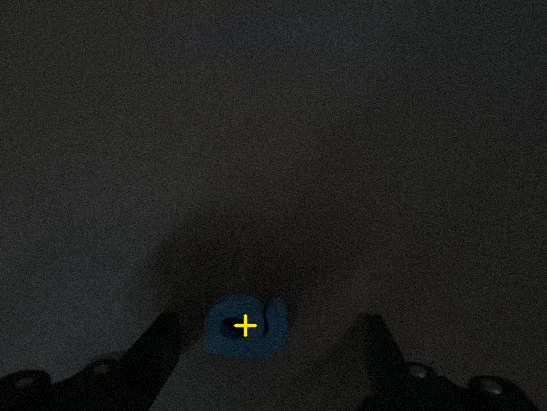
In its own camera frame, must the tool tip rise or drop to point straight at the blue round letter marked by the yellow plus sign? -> up
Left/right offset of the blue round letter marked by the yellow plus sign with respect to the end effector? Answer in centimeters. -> 0.9 to the left
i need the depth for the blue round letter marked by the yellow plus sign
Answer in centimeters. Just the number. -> 14.6
